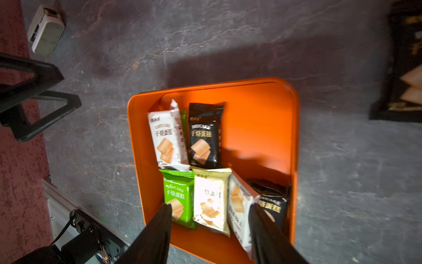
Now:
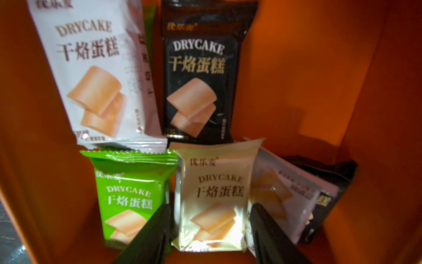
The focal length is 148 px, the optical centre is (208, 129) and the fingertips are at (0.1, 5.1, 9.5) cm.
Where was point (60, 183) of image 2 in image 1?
[152, 181]
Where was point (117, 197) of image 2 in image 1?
[171, 191]
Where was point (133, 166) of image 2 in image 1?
[177, 177]
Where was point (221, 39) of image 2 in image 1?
[209, 123]
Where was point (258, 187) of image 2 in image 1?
[232, 194]
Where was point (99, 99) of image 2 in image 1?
[165, 149]
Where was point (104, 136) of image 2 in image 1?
[167, 163]
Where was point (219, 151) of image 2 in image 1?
[211, 173]
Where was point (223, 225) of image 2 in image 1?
[212, 212]
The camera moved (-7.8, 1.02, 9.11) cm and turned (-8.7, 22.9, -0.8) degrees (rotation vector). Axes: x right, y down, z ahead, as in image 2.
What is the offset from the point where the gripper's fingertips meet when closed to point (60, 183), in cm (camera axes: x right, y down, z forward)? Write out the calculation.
In image 1: (152, 181)
Lens distortion: small, but non-square pixels can throw off triangulation
Estimated depth ≈ 9.1 cm
Right of the camera ≈ -9.1 cm
Down from the camera ≈ 3.1 cm
Offset = (right, down, depth) − fingertips = (-9.1, 3.1, 9.1) − (0.1, 5.1, 9.5) = (-9.2, -2.0, -0.4) cm
Would the fingertips close on that exact spot? no
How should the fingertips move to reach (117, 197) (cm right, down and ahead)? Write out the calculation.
In image 1: (171, 191)
Lens distortion: small, but non-square pixels can throw off triangulation
Estimated depth ≈ 9.8 cm
Right of the camera ≈ -6.0 cm
Down from the camera ≈ 4.2 cm
Offset = (right, down, depth) − fingertips = (-6.0, 4.2, 9.8) − (0.1, 5.1, 9.5) = (-6.1, -0.9, 0.3) cm
Would the fingertips close on that exact spot? no
